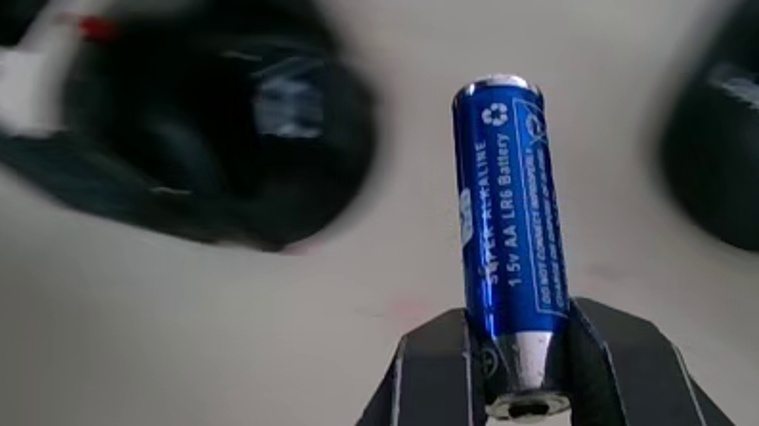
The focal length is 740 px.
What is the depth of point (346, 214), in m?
0.192
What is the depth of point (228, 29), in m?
0.184
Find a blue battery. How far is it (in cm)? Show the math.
Location: (507, 237)
Edge pixels: (463, 253), (560, 241)
Size in the image = √((560 − 463)² + (253 − 241)²) = 98 px
Physical size ≈ 1.3 cm
Distance = focal length × physical size ÷ size in the image = 740 × 1.3 ÷ 98 = 9.8 cm
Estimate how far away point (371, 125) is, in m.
0.193
